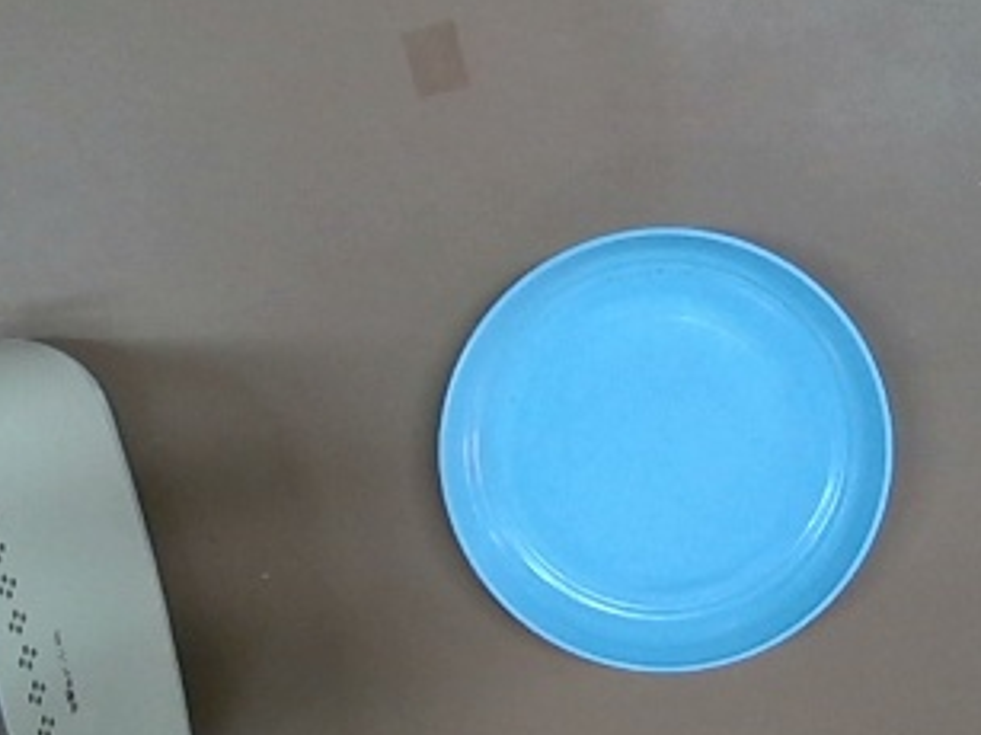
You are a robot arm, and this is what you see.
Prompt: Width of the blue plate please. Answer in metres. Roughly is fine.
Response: about 0.20 metres

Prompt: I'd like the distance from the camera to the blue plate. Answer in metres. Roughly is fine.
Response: about 0.56 metres

